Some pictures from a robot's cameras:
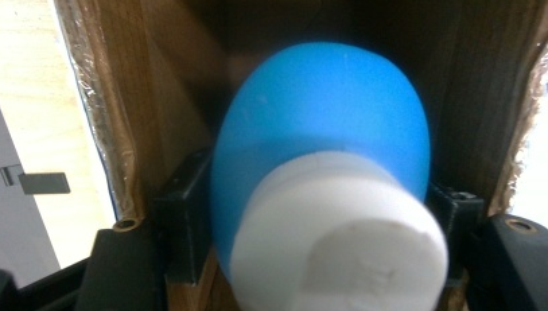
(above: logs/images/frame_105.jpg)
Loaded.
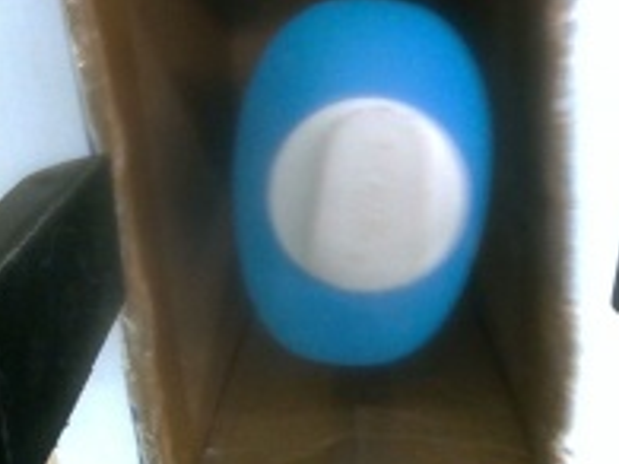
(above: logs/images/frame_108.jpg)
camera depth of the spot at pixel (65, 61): 29.2 centimetres
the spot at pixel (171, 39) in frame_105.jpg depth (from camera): 9.8 centimetres
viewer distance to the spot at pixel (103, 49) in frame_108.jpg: 13.6 centimetres
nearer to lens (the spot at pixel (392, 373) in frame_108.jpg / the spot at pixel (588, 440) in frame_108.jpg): the spot at pixel (392, 373) in frame_108.jpg
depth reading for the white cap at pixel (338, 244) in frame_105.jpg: 5.1 centimetres
